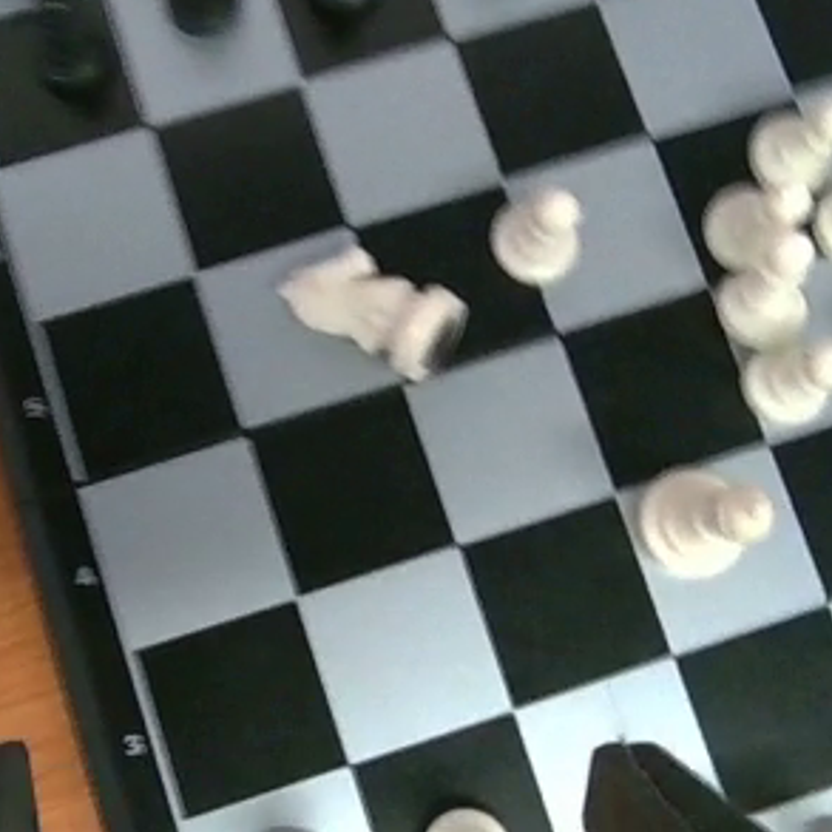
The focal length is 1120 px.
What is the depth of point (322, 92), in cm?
22.1
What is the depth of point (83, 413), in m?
0.210
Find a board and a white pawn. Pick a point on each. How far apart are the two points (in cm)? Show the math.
Board: pixel (356, 603), depth ≈ 20.5 cm
White pawn: pixel (697, 518), depth ≈ 19.1 cm
Difference across the image ≈ 6.0 cm
Depth difference = 20.5 − 19.1 = 1.4 cm
Total distance = √(difference across the image² + depth difference²) = √(6.0² + 1.4²) = 6.2 cm
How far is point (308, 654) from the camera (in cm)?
20.4
